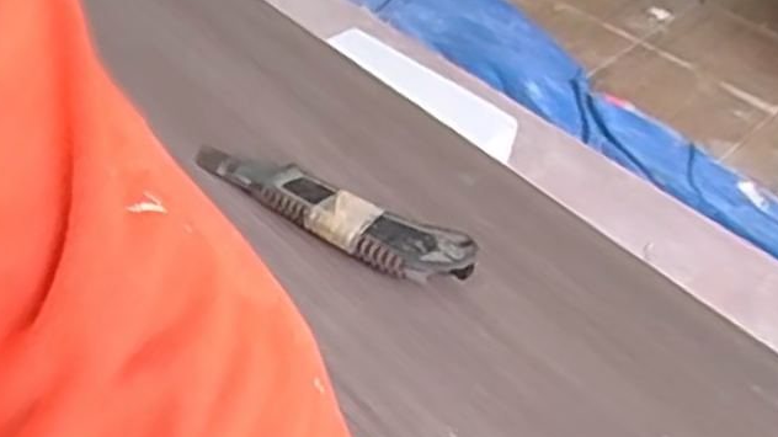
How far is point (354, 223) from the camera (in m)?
0.482
